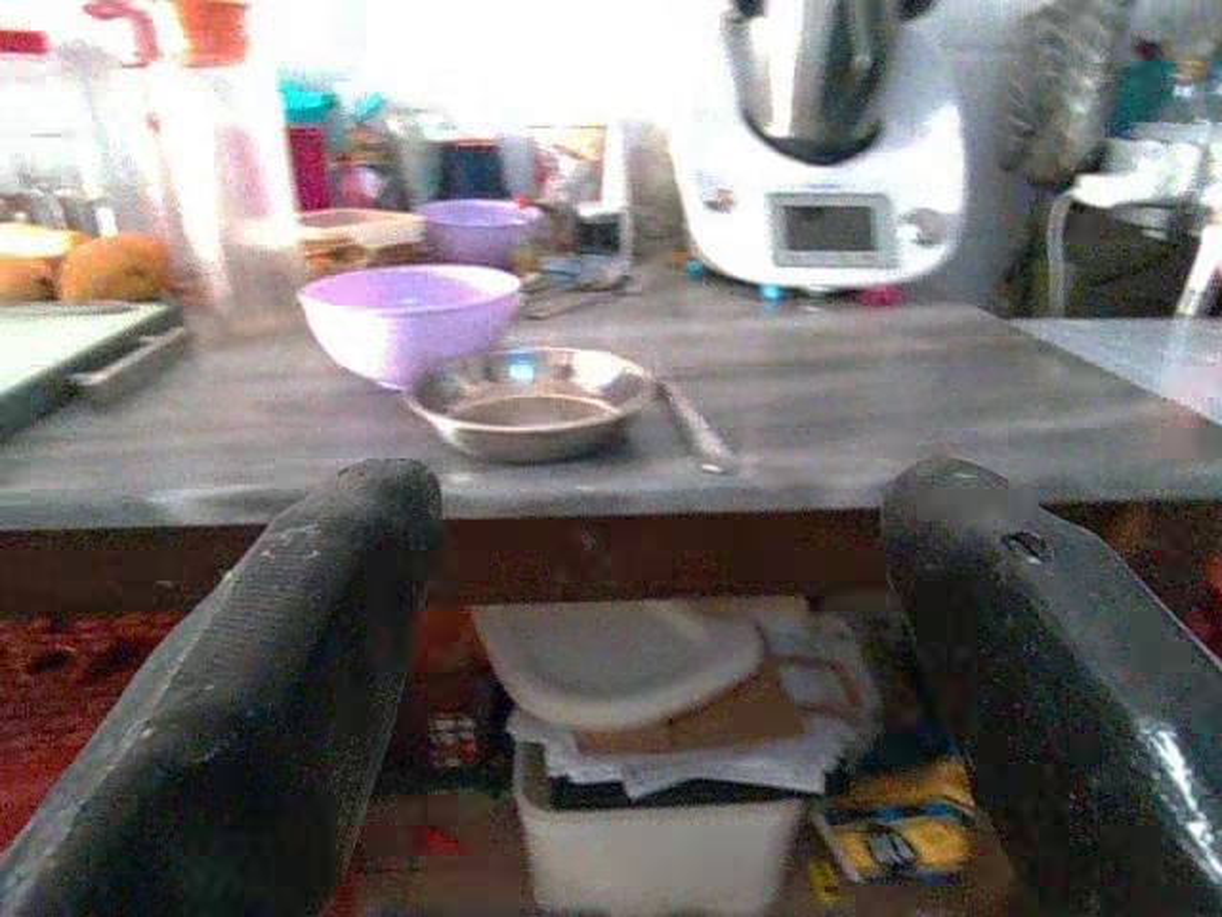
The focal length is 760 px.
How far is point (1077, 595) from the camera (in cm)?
6.6
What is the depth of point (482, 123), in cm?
92.7
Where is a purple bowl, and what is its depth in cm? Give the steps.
Pixel: (388, 323)
Opposite edges: (313, 334), (511, 319)
Span in pixels = √((511 − 313)² + (334 − 319)²) = 199 px
Physical span ≈ 12.9 cm
Depth = focal length × physical span ÷ span in pixels = 760 × 12.9 ÷ 199 = 49.3 cm
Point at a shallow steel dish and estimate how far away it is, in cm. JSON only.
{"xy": [524, 405], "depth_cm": 46.9}
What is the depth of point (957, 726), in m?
0.081
